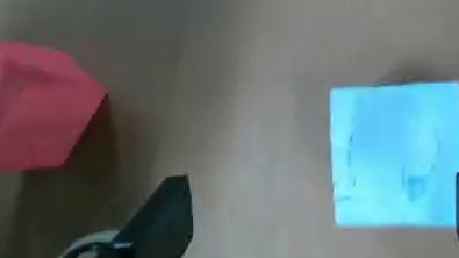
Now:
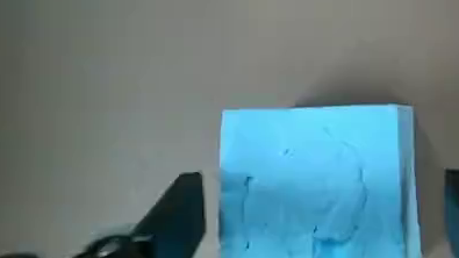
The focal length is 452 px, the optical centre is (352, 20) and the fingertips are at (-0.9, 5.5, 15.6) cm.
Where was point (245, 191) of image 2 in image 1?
[351, 144]
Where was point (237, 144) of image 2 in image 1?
[342, 111]
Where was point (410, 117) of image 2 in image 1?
out of view
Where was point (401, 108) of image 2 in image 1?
out of view
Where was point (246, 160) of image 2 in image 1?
[350, 122]
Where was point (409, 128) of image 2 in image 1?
out of view
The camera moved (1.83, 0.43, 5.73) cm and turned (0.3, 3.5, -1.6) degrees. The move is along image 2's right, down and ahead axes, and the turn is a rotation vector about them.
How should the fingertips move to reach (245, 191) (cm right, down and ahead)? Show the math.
In image 1: (351, 144)
Lens distortion: small
Corrected for the turn = (351, 144) rotated by (-0.3, -3.5, 1.6) degrees = (320, 146)
Shift in x = 320 - 245 = 75 px
Pixels from centre = 320 - 352 = -32 px
Depth = (focal length × move right - pixels from centre × move ahead) / shift = (452 × 1.83 - (-32) × 5.73) / 75 = (827.16 - (-183.36)) / 75 = 1010.52 / 75 = 13.5 cm
Right of the camera = (x - centre x) × depth / focal length = (245 - 352) × 13.5 / 452 = -3.2 cm
Down from the camera = (y - centre y) × depth / focal length = (191 - 20) × 13.5 / 452 = 5.1 cm
Offset = (right, down, depth) - fingertips = (-3.2, 5.1, 13.5) - (-0.9, 5.5, 15.6) = (-2.3, -0.4, -2.1) cm
Between the fingers? maybe
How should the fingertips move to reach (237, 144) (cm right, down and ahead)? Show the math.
In image 1: (342, 111)
Lens distortion: small
Corrected for the turn = (342, 111) rotated by (-0.3, -3.5, 1.6) degrees = (312, 113)
Shift in x = 312 - 237 = 75 px
Pixels from centre = 312 - 352 = -40 px
Depth = (focal length × move right - pixels from centre × move ahead) / shift = (452 × 1.83 - (-40) × 5.73) / 75 = (827.16 - (-229.2)) / 75 = 1056.36 / 75 = 14.1 cm
Right of the camera = (x - centre x) × depth / focal length = (237 - 352) × 14.1 / 452 = -3.6 cm
Down from the camera = (y - centre y) × depth / focal length = (144 - 20) × 14.1 / 452 = 3.9 cm
Offset = (right, down, depth) - fingertips = (-3.6, 3.9, 14.1) - (-0.9, 5.5, 15.6) = (-2.7, -1.6, -1.5) cm
Between the fingers? maybe
